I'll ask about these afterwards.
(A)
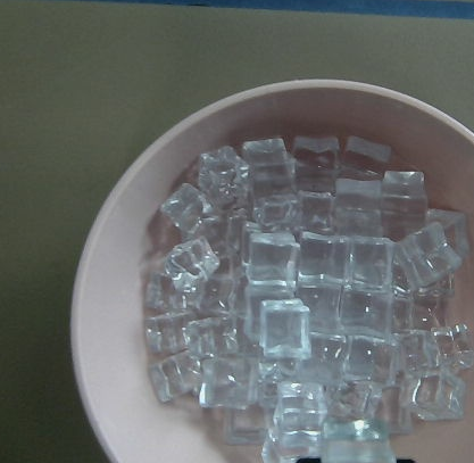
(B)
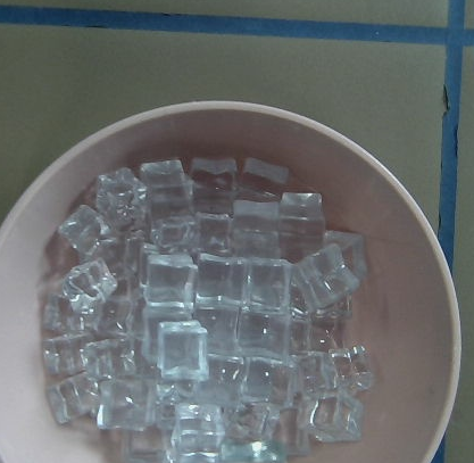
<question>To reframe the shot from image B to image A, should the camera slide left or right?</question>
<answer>left</answer>
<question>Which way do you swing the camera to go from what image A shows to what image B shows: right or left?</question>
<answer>right</answer>
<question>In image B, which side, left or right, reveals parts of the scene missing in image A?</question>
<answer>right</answer>
